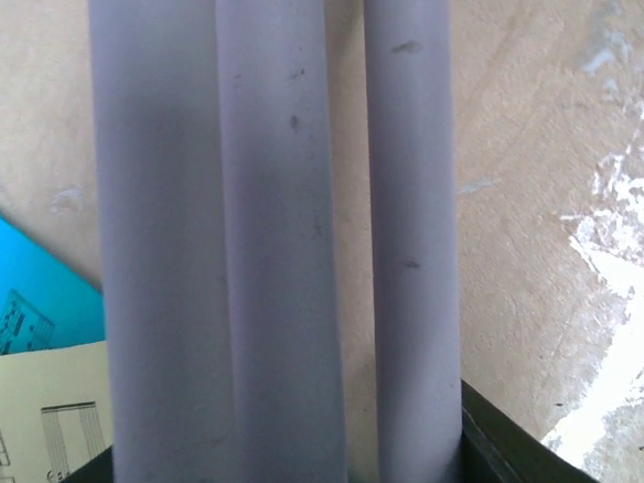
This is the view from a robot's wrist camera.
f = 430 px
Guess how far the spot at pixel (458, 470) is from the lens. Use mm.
It's about 67mm away.
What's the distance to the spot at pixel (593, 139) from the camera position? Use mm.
It's roughly 103mm from the lens.
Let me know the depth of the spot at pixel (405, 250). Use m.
Approximately 0.064m.
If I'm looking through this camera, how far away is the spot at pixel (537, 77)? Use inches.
Maybe 4.2in.
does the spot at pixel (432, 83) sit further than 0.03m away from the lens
yes
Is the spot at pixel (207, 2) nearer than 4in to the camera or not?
yes
